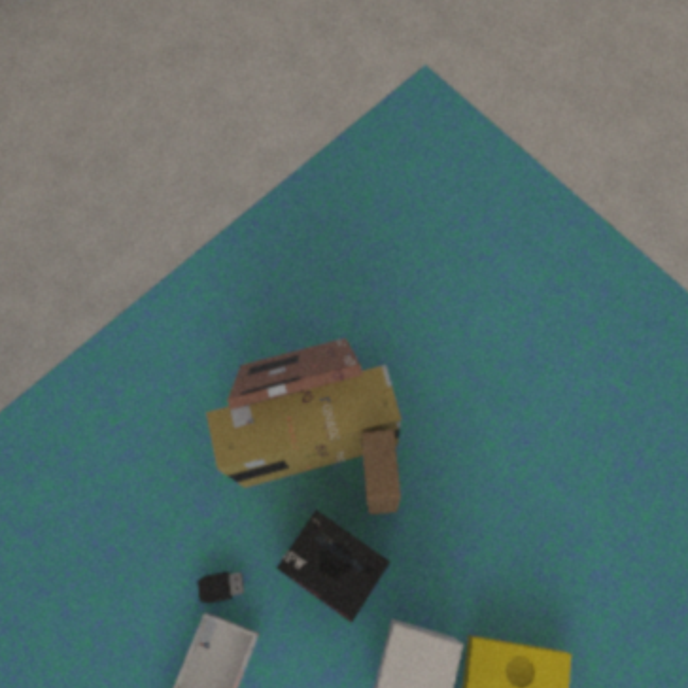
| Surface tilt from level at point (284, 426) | 0° |
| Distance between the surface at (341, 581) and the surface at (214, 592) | 0.093 m |
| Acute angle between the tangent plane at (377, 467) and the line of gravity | 90° |
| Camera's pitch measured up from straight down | 17° |
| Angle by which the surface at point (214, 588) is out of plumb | 89° |
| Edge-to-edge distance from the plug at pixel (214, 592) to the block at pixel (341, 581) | 0.028 m |
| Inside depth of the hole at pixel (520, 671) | 0.007 m |
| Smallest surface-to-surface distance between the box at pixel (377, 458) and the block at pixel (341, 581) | 0.020 m |
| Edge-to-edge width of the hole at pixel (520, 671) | 0.019 m |
